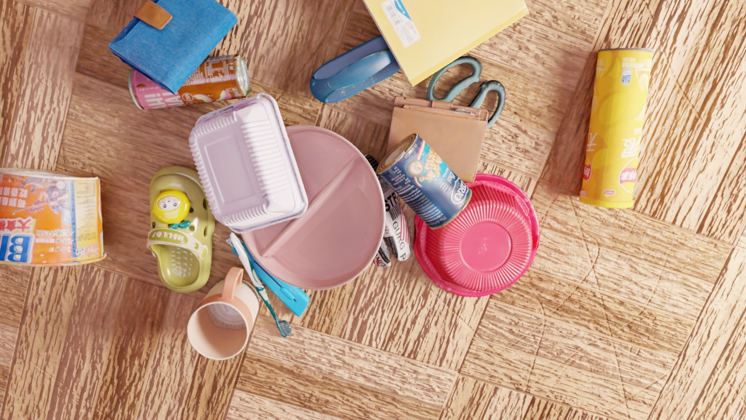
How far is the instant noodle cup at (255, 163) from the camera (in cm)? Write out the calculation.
Opposite edges: (228, 105), (267, 226)
Physical size across the line of sight ≈ 17.0 cm
Apparent size = √((267 - 228)² + (226 - 105)²) = 127 px
Focal length ≈ 530 px
Depth = focal length × physical size / apparent size = 530 × 17.0 / 127 = 70.9 cm
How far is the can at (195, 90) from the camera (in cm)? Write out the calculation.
Opposite edges: (129, 91), (248, 73)
Physical size across the line of sight ≈ 16.1 cm
Apparent size = √((248 - 129)² + (91 - 73)²) = 120 px
Depth = focal length × physical size / apparent size = 530 × 16.1 / 120 = 71.1 cm
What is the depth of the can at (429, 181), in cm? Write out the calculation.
Opposite edges: (392, 149), (457, 215)
Physical size across the line of sight ≈ 12.3 cm
Apparent size = √((457 - 392)² + (215 - 149)²) = 93 px
Depth = focal length × physical size / apparent size = 530 × 12.3 / 93 = 70.1 cm
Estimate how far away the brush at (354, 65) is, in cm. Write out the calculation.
Opposite edges: (311, 92), (391, 52)
Physical size across the line of sight ≈ 11.9 cm
Apparent size = √((391 - 311)² + (92 - 52)²) = 89 px
Depth = focal length × physical size / apparent size = 530 × 11.9 / 89 = 70.9 cm
